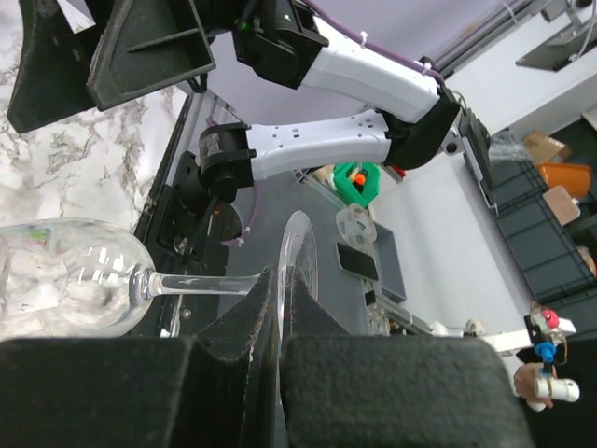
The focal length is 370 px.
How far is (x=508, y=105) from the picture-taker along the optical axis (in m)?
2.703

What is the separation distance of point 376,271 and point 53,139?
2.361ft

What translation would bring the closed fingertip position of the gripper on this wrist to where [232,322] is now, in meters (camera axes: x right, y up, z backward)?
(-0.010, -0.004, 0.061)

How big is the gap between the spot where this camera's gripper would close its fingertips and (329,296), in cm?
60.3

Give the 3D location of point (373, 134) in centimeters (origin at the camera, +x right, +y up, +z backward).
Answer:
(9.7, 12.6, -49.2)

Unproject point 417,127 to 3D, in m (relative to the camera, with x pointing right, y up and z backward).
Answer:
(0.150, 0.131, -0.473)

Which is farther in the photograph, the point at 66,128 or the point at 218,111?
the point at 218,111

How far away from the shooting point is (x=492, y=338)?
0.914 m

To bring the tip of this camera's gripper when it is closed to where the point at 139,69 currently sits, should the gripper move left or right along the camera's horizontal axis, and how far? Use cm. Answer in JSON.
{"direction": "left", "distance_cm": 8.5}

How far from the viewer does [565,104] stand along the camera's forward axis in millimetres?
2534

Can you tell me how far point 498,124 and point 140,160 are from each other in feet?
9.279

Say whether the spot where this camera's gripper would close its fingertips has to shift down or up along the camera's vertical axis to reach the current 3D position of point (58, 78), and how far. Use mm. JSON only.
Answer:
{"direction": "up", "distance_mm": 123}

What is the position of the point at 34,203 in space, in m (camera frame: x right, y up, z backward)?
(-0.293, 0.027, -0.396)

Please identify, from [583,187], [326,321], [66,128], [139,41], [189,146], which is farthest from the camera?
[583,187]

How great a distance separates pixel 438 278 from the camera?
2.542 meters

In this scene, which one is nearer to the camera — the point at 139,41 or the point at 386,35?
the point at 139,41

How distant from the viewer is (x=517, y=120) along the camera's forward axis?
8.574 ft

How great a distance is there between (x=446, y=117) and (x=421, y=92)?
53 millimetres

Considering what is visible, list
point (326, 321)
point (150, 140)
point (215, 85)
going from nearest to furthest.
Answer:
point (326, 321), point (150, 140), point (215, 85)

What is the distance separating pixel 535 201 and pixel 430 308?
3.096 ft

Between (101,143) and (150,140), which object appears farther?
(150,140)

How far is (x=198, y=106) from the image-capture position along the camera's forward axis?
2.349 feet

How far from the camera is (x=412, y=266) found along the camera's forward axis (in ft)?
8.992

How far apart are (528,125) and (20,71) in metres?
3.104

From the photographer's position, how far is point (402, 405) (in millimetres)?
30

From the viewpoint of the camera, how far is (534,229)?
2143 millimetres

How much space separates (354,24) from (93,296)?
0.662 metres
